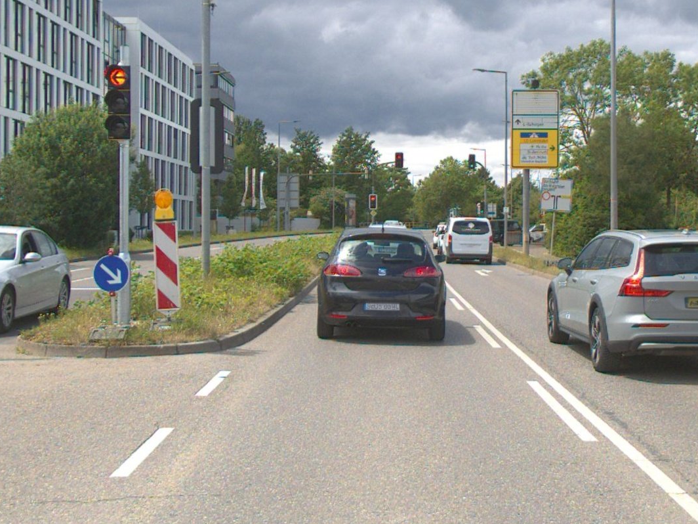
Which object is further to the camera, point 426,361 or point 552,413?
point 426,361

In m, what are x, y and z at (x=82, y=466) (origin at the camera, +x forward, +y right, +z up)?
(6.81, -1.67, -1.22)

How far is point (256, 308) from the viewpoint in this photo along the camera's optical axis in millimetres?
15741

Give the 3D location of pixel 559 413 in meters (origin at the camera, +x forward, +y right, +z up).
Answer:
(8.74, 1.75, -1.19)

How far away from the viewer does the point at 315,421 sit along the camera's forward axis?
334 inches

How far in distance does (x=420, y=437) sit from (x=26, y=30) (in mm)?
65189

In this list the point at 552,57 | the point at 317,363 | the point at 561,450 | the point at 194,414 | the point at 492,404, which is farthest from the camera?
the point at 552,57

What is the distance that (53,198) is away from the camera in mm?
40914

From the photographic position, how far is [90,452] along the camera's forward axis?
7267mm

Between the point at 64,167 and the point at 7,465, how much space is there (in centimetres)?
3756

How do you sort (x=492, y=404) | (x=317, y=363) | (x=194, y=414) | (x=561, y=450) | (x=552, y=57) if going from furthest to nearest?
(x=552, y=57)
(x=317, y=363)
(x=492, y=404)
(x=194, y=414)
(x=561, y=450)

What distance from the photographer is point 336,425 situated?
8.20 metres

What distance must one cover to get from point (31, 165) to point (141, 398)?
2761 centimetres

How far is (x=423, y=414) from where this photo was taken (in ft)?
28.8

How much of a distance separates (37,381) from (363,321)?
14.2 ft

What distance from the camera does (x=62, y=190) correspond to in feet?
137

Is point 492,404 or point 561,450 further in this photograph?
point 492,404

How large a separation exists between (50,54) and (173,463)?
227ft

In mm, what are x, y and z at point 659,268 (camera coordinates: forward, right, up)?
(10422, 3096, -59)

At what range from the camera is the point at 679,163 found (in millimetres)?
66633

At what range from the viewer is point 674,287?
33.5 ft

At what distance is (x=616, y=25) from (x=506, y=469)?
75.3 ft

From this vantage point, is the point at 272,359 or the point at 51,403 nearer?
the point at 51,403
